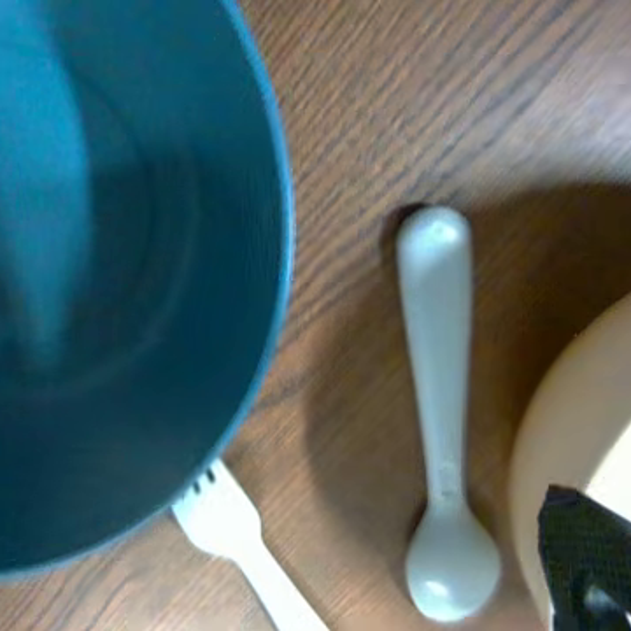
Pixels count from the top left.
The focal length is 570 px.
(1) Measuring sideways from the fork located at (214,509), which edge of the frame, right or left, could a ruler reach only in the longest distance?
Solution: right
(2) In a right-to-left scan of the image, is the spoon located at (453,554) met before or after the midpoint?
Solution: before
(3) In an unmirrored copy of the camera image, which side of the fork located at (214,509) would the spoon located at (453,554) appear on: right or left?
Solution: right
